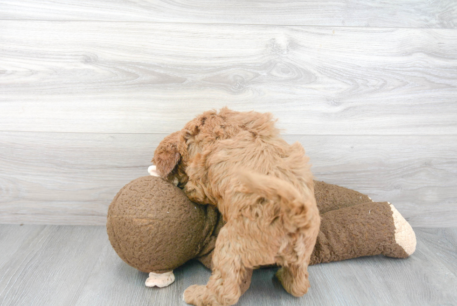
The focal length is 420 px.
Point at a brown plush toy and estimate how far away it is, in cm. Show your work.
Location: (195, 227)
Edge pixels: (107, 227), (412, 229)
Span in pixels = √((412 − 107)² + (229 − 227)²) = 305 px
Real span ≈ 43.0 cm
Distance = focal length × real span ÷ span in pixels = 420 × 43.0 ÷ 305 = 59.2 cm
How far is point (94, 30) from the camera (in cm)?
67.3
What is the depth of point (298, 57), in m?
0.683
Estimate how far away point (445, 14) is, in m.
0.682
